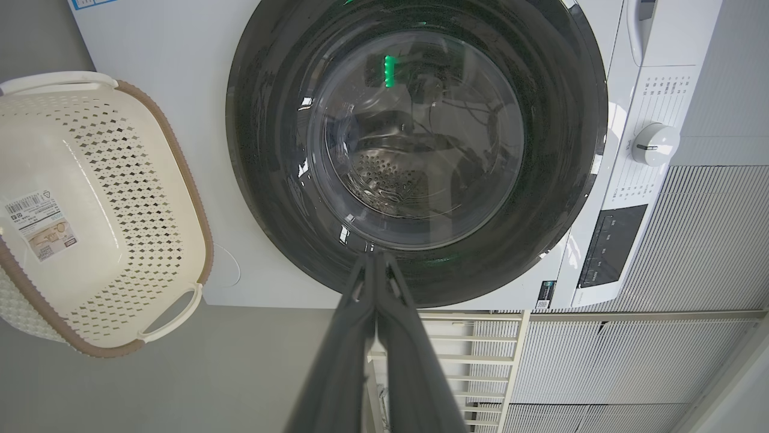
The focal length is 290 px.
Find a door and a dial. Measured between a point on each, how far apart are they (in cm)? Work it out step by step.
Door: pixel (271, 150), depth ≈ 36.4 cm
Dial: pixel (654, 144), depth ≈ 32.7 cm
Offset across the image ≈ 45.4 cm
Depth offset = 36.4 − 32.7 = 3.7 cm
Distance = √(offset across the image² + depth offset²) = √(45.4² + 3.7²) = 45.6 cm
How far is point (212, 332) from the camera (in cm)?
60.1
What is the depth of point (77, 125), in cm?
34.2
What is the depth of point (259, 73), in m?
0.33
